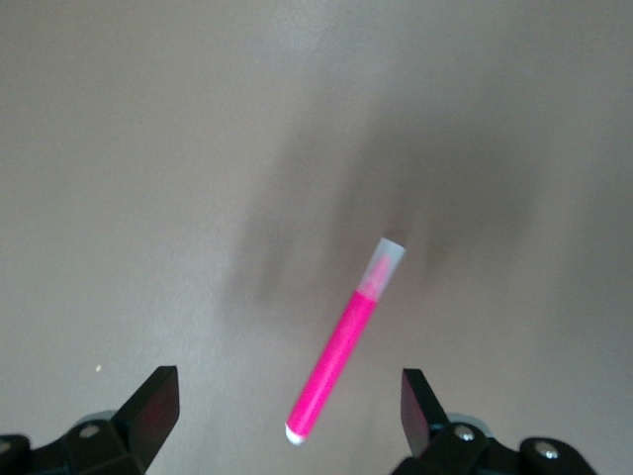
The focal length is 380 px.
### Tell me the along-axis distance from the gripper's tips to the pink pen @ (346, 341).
7 centimeters.

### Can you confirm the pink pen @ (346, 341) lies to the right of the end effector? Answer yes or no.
Yes.

